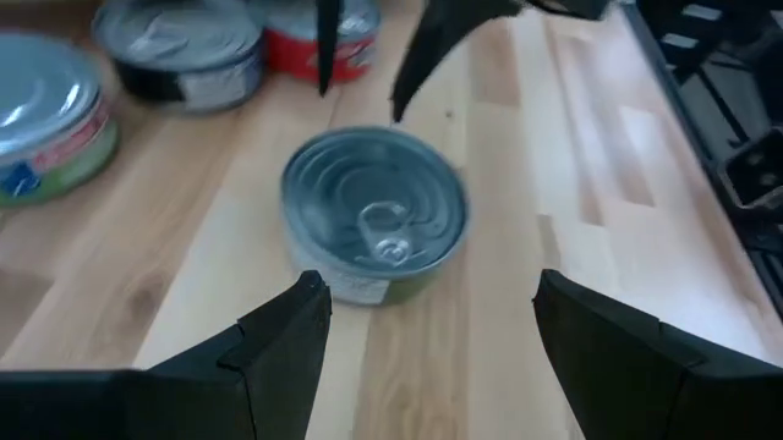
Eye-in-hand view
> In inches, what are the coordinates of the top lid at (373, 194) in a camera-aligned frame (x right, y down, z forward) whose origin is the gripper's fingertip point?
(-0.8, -1.3, 2.8)
